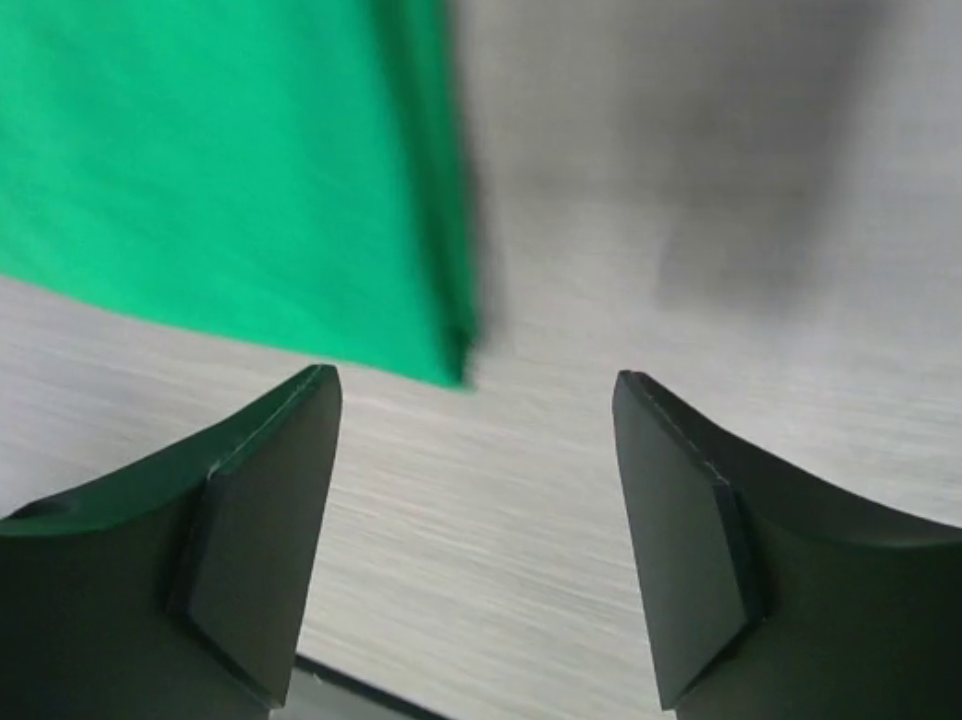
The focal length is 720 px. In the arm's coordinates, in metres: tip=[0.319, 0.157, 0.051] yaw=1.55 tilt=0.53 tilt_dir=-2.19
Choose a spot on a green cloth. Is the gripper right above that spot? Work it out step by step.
Green cloth: pixel (174, 92)
Where the gripper would land: (543, 291)
Gap right in the image ≈ -0.095 m
Gap up in the image ≈ 0.040 m
Image right, in the arm's axes = (cos(yaw), sin(yaw)) = (cos(1.55), sin(1.55)) = (0.021, 1.000)
Image up, in the arm's axes = (-sin(yaw), cos(yaw)) = (-1.000, 0.021)
Move = gap right · image right + gap up · image up = -0.095 · (0.021, 1.000) + 0.040 · (-1.000, 0.021) = (-0.042, -0.094) m
New position = tip + move = (0.319, 0.157) + (-0.042, -0.094) = (0.277, 0.063) m
Distance to move = √((-0.042)² + (-0.094)²) = 0.103 m
Lined up (within 0.02 m)? 0.103 ≥ 0.02, so no
